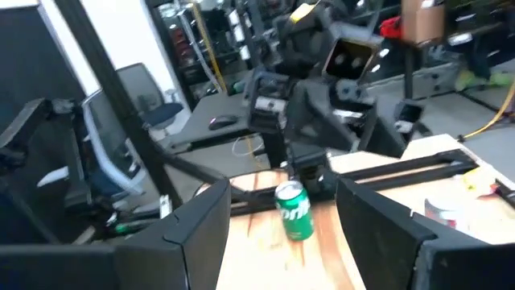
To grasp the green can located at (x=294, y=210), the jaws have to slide right.
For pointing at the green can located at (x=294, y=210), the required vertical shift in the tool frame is down.
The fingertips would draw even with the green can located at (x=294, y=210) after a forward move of 34.4 centimeters.
